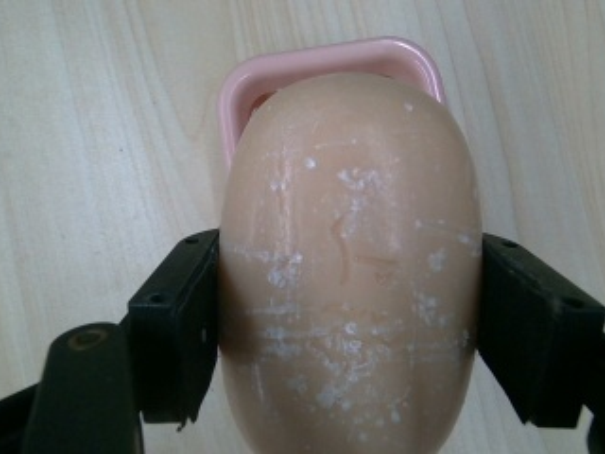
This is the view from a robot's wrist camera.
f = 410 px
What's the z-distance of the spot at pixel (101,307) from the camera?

18.1 cm.

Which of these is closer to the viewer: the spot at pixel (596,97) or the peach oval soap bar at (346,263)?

The peach oval soap bar at (346,263).

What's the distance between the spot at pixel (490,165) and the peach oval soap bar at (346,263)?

14.6 cm.

